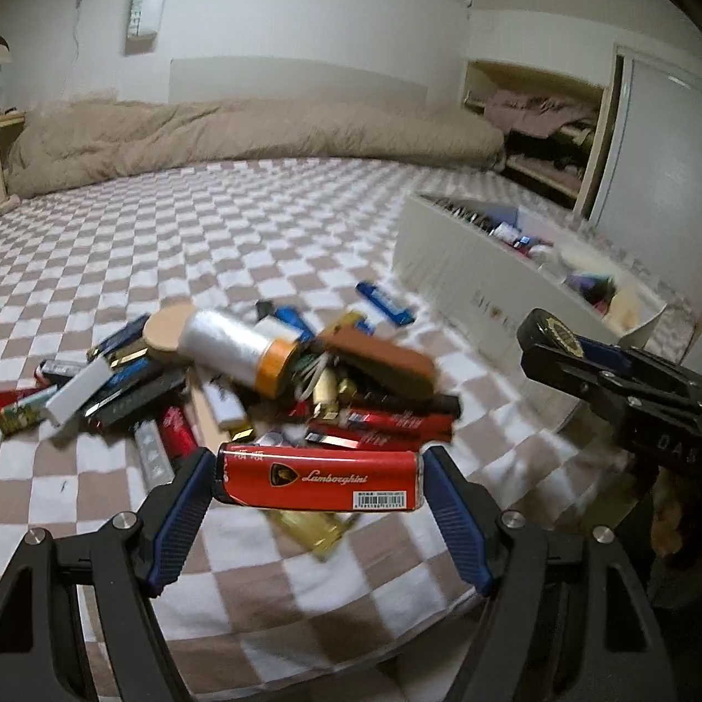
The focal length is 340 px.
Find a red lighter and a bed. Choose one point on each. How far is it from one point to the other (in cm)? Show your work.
Red lighter: pixel (319, 485), depth ≈ 10.5 cm
Bed: pixel (264, 218), depth ≈ 54.8 cm
Difference in the image plane ≈ 30.8 cm
Depth difference = 54.8 - 10.5 = 44.3 cm
Total distance = √(difference in the image plane² + depth difference²) = √(30.8² + 44.3²) = 54.0 cm
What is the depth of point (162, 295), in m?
0.360
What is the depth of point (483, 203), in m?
0.431
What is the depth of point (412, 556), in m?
0.173
